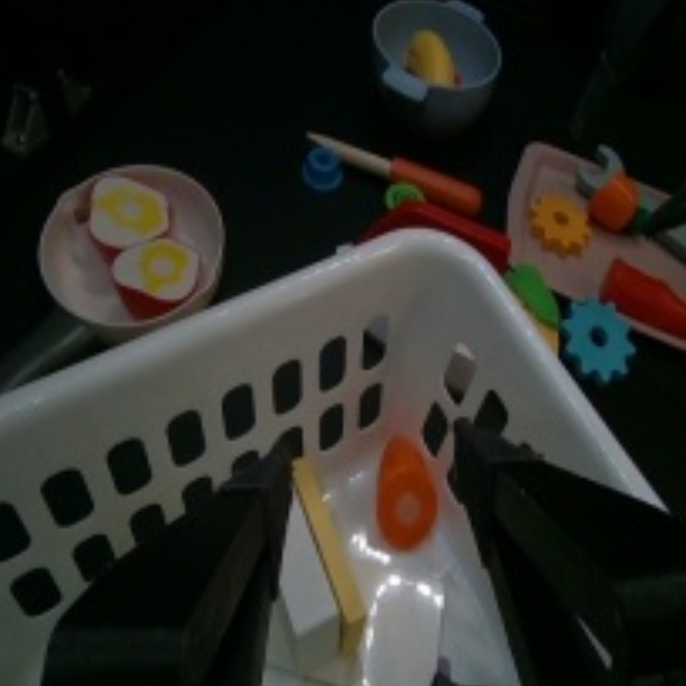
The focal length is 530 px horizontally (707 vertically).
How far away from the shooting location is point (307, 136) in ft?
1.610

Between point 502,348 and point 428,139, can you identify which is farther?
point 428,139

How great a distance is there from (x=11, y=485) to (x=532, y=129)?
525 millimetres

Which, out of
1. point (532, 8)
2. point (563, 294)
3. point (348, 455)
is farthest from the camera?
point (532, 8)

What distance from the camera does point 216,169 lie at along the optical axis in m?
0.471

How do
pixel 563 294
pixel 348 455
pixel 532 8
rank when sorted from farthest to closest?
pixel 532 8 > pixel 563 294 > pixel 348 455

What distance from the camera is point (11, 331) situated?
1.230 feet

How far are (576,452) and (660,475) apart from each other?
0.195m

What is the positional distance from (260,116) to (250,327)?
0.326m

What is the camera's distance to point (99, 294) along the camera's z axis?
39.2 centimetres

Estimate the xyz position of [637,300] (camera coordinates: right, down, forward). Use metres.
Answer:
(0.238, -0.026, 0.417)

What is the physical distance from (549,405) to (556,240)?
0.874 ft

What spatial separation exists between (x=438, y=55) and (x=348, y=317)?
0.323 metres

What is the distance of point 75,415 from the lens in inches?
8.14

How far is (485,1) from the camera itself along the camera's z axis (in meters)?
0.697

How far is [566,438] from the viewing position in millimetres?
222

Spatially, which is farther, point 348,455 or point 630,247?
point 630,247

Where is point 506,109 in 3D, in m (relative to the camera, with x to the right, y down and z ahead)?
(0.177, -0.190, 0.570)

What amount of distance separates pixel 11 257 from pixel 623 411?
470mm

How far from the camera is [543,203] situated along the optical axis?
47.7cm

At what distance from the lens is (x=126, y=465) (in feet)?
1.091

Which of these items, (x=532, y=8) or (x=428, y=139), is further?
(x=532, y=8)

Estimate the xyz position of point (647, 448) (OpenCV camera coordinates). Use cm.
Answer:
(22.2, 5.8, 37.1)
